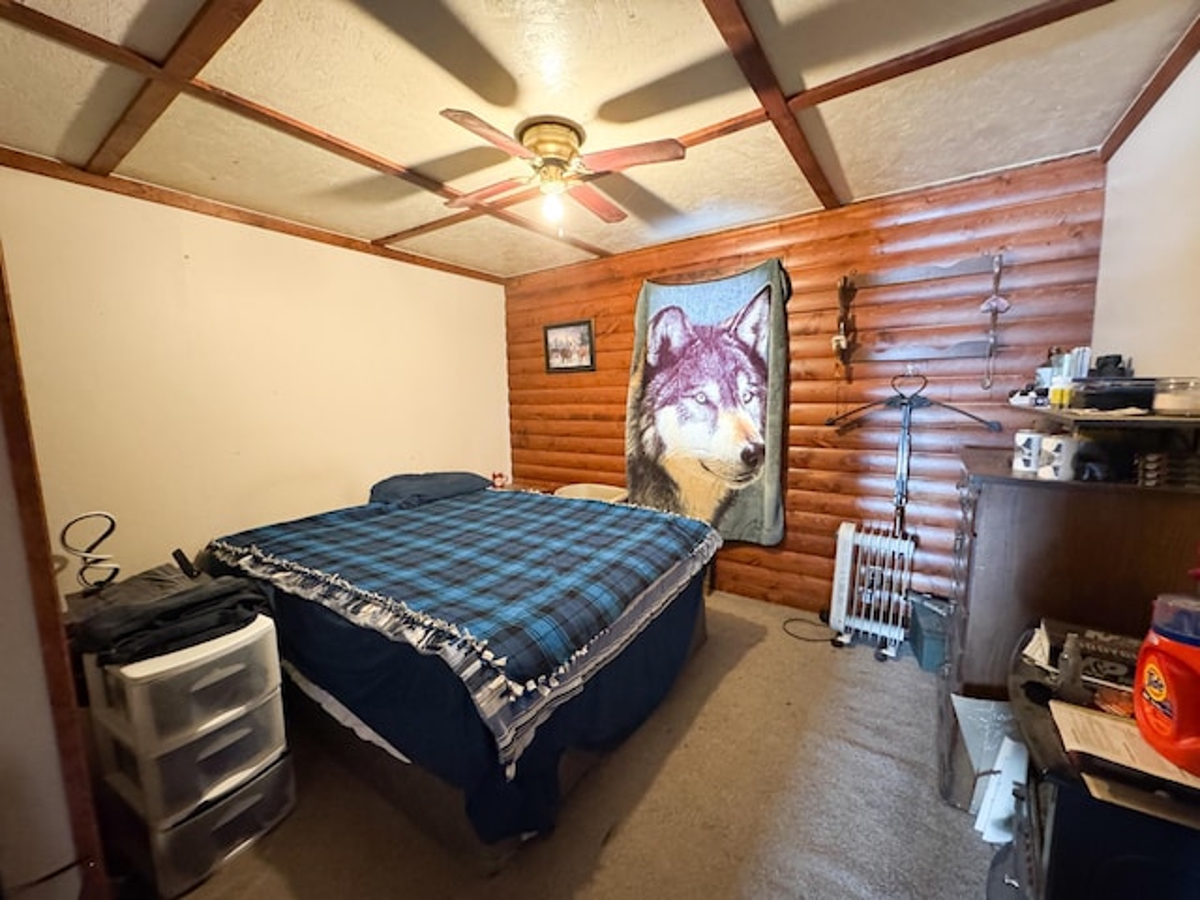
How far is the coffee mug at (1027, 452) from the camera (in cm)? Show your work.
Edge pixels: (1028, 430), (1026, 473)
True size ~ 13.4 cm
Size in pixels = sqrt((1028 - 1026)**2 + (473 - 430)**2) = 43 px
Focal length ~ 460 px
Depth = focal length * true size / size in pixels = 460 * 13.4 / 43 = 143.3 cm
